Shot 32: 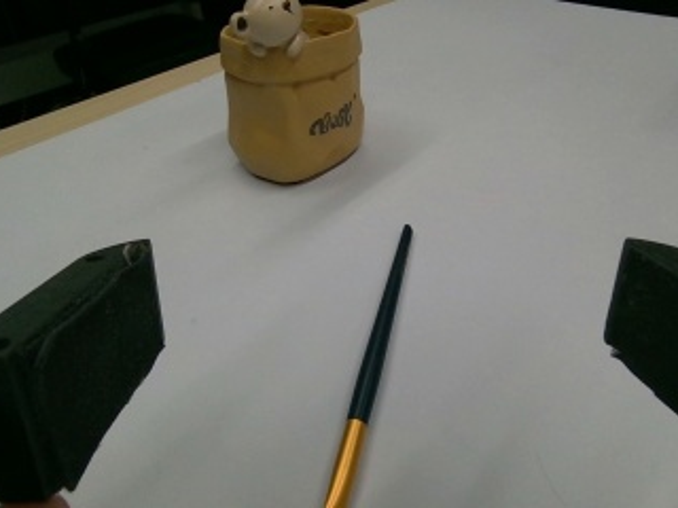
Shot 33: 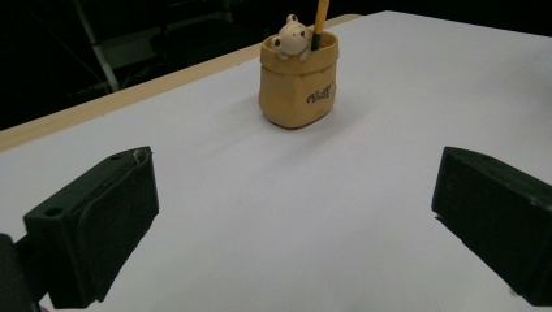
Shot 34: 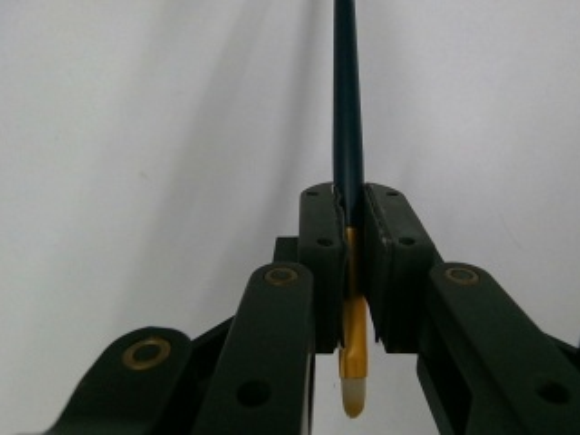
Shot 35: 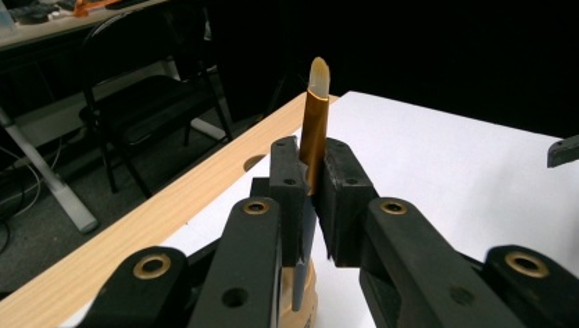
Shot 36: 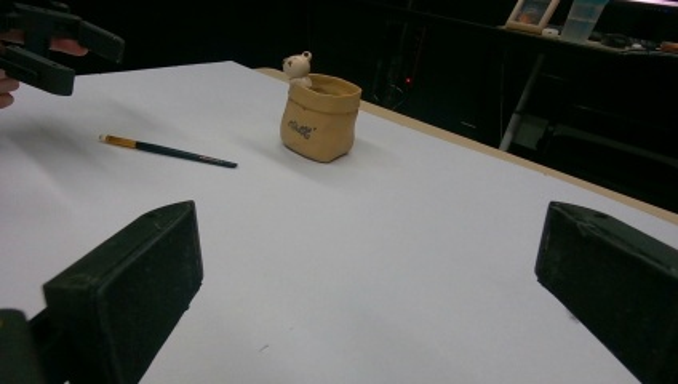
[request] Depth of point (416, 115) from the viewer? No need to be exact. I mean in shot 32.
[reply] 33 cm
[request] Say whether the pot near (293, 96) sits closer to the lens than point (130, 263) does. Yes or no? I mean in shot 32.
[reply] No
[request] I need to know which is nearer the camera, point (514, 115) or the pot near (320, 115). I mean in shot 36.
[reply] The pot near (320, 115)
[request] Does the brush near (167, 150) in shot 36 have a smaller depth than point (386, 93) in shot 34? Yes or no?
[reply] No
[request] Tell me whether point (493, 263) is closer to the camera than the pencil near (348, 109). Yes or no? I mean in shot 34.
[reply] No
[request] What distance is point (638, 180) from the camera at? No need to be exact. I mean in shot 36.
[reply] 99 cm
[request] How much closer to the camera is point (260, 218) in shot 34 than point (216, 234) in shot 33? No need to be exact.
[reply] 4 cm
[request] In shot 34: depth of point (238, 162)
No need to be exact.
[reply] 16 cm
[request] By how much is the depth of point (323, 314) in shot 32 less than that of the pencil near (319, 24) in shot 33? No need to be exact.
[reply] 4 cm
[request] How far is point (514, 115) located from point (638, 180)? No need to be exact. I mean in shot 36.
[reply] 64 cm
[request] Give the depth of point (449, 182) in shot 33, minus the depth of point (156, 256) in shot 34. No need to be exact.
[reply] -8 cm
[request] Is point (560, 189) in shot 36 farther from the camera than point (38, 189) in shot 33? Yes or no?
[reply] Yes
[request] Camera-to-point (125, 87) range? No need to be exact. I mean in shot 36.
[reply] 50 cm
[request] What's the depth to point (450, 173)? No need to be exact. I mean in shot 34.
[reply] 15 cm
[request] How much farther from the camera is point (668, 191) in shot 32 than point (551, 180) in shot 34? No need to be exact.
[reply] 10 cm
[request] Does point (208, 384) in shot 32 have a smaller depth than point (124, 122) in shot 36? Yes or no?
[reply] Yes
